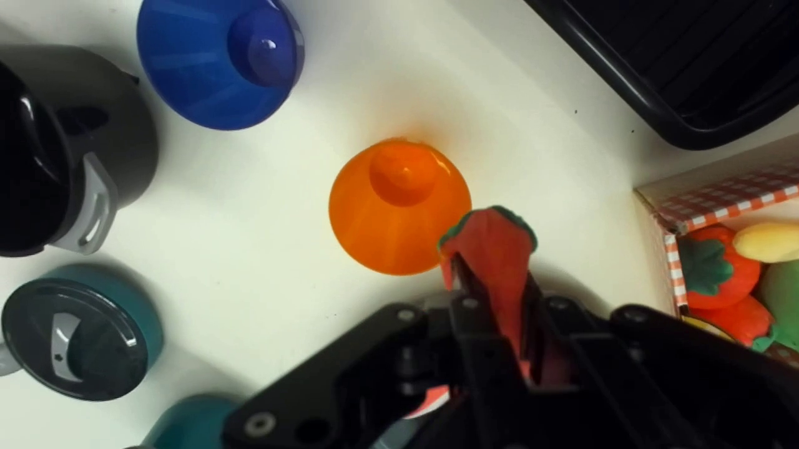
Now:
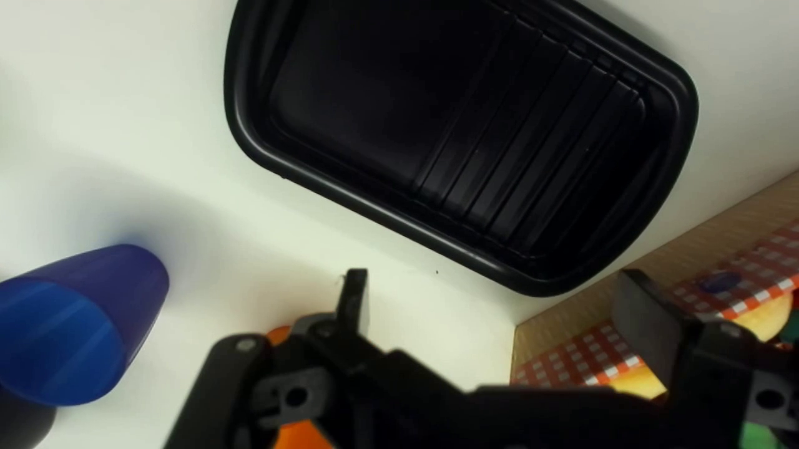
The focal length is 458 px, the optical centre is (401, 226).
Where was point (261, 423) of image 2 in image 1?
on the gripper
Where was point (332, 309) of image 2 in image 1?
[459, 132]
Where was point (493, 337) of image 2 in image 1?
[608, 196]
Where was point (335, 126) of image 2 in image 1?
out of view
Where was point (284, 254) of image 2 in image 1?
[430, 59]
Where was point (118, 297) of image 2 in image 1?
[290, 28]
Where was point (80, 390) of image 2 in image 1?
[227, 123]
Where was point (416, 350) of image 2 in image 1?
[529, 195]
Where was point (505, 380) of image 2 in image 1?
[605, 247]
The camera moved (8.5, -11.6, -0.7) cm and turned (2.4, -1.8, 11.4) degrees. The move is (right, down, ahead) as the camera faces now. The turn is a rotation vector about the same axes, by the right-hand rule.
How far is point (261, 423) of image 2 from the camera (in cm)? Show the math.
Match in image 1: it moves with the camera, so can't triangulate
Depth by eye ≈ 10.5 cm
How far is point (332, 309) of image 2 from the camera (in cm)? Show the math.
Match in image 1: (459, 132)
Lens distortion: small
Corrected for the turn = (459, 132) rotated by (-2.4, 1.8, -11.4) degrees = (455, 140)
Disparity in y = 140 − 309 = -169 px
Pixels from centre = 140 − 226 = -86 px
Depth = (focal length × move down − pixels from centre × move ahead) ÷ disparity = (458 × (-11.6) − (-86) × (-0.7)) ÷ (-169) = (-5312.8 − 60.2) ÷ (-169) = -5373 ÷ (-169) = 31.8 cm
